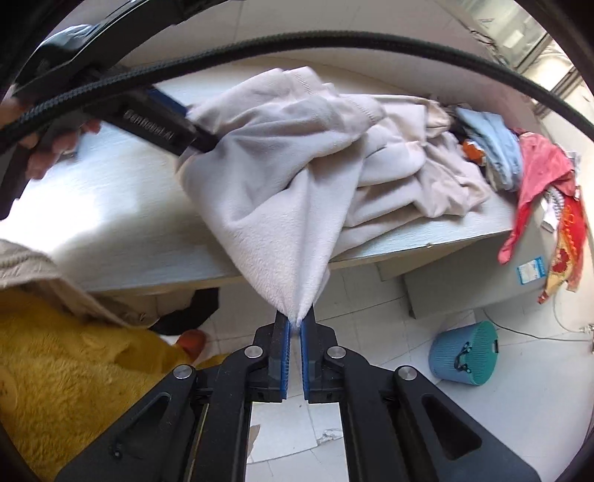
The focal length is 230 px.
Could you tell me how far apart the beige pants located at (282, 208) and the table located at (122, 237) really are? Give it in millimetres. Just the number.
146
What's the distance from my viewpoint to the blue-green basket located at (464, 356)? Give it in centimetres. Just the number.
73.9
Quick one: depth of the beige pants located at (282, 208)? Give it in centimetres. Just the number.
13.0
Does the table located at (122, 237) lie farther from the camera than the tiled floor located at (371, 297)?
no
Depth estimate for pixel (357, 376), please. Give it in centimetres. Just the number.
6.5
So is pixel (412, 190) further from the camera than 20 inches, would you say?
no
